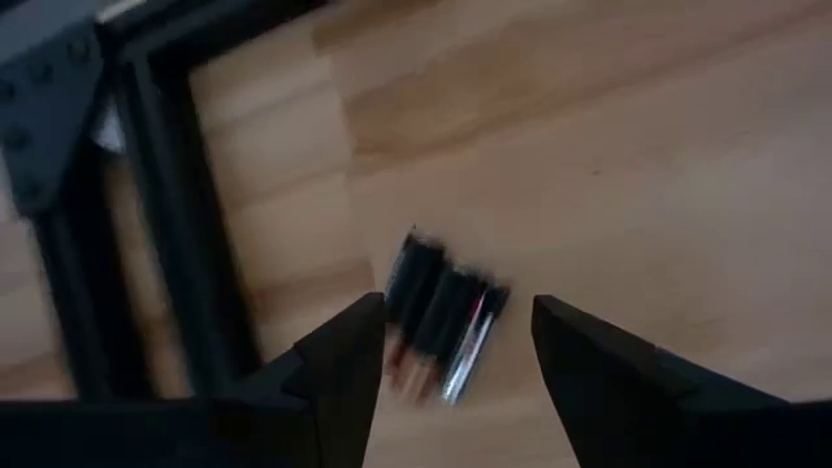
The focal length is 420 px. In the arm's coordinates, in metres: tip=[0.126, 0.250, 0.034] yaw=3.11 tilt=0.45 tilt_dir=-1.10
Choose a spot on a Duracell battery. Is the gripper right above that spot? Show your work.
Duracell battery: at (460, 286)
Going straight down, the gripper lands at: (472, 298)
Error right in the image ≈ -0.004 m
Error up in the image ≈ 0.004 m
Image right, in the arm's axes = (cos(yaw), sin(yaw)) = (cos(3.11), sin(3.11)) = (-1.000, 0.032)
Image up, in the arm's axes = (-sin(yaw), cos(yaw)) = (-0.032, -1.000)
Move = error right · image right + error up · image up = -0.004 · (-1.000, 0.032) + 0.004 · (-0.032, -1.000) = (0.004, -0.004) m
Goal = tip + move = (0.126, 0.250) + (0.004, -0.004) = (0.130, 0.246) m
Length of the move = √(0.004² + (-0.004)²) = 0.006 m
Lined up (within 0.02 m)? 0.006 < 0.02, so yes
